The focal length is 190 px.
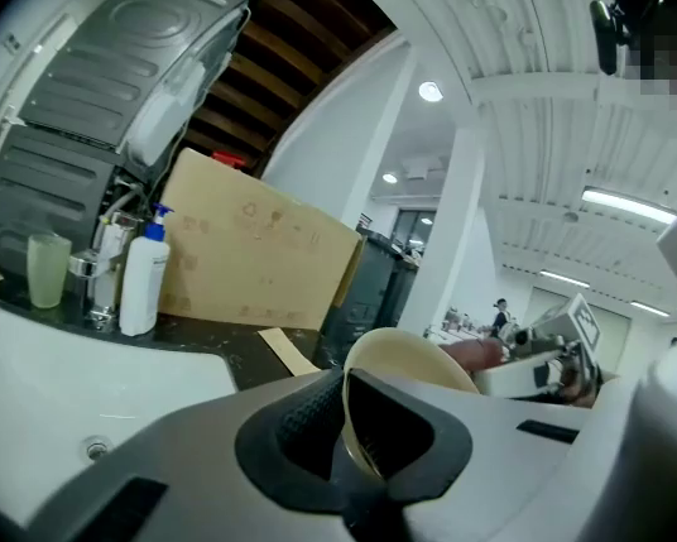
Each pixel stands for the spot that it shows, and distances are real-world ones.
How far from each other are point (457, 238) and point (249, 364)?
1.449 meters

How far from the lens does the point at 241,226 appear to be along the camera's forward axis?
1.265 feet

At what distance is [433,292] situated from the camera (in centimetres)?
127.3

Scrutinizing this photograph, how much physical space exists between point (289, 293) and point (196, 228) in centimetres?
28.4

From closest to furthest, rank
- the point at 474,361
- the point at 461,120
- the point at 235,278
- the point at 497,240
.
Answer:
the point at 474,361 → the point at 235,278 → the point at 461,120 → the point at 497,240

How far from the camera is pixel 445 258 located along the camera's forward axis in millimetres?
1275

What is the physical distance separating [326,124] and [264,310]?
145.0 cm

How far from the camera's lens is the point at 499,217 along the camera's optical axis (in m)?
2.790

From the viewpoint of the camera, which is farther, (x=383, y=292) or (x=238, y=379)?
(x=383, y=292)

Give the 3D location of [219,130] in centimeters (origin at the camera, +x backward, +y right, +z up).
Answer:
(-146.6, -116.5, 137.9)

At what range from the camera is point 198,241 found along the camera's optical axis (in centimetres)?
33.9

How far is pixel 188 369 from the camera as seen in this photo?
22.0 centimetres

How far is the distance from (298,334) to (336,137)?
3.852 ft

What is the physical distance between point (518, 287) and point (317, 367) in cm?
623.0

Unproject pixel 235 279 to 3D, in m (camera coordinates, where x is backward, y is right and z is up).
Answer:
(-0.411, -0.237, -0.019)

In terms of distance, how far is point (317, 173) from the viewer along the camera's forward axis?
3.565 feet

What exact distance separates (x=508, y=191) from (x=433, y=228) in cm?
202.4

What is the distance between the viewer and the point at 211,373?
9.30 inches

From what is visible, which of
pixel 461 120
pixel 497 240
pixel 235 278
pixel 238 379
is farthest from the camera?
pixel 497 240

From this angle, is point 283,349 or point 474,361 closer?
point 474,361

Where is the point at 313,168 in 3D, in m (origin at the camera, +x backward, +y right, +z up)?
(-1.152, -0.160, 0.661)

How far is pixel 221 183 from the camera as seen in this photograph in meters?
0.334

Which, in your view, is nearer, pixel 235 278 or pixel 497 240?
pixel 235 278
